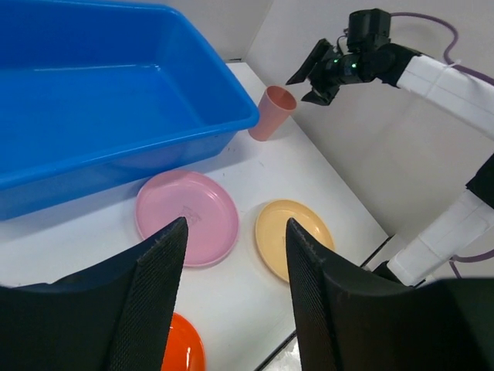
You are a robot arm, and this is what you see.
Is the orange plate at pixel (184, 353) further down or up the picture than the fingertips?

down

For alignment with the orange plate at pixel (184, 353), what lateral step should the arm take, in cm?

left: 9 centimeters

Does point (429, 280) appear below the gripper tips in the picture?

yes

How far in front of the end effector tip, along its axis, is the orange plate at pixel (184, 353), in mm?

about 11 millimeters

